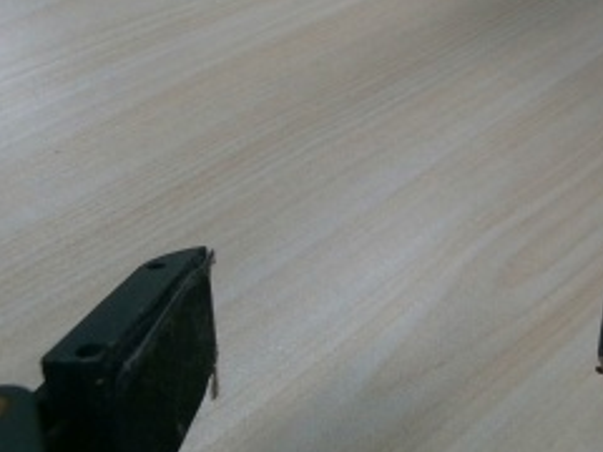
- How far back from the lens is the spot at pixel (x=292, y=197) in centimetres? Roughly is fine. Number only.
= 17
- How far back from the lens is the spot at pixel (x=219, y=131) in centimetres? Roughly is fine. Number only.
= 18
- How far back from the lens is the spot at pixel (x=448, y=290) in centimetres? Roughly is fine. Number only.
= 15
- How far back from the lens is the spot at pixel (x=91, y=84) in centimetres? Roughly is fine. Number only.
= 20
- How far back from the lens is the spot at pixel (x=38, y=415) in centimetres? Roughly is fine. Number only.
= 7
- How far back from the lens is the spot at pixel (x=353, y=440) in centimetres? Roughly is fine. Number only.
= 13
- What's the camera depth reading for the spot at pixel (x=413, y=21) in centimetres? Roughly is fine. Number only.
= 22
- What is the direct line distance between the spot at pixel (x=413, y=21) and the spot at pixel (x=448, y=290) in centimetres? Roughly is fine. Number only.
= 12
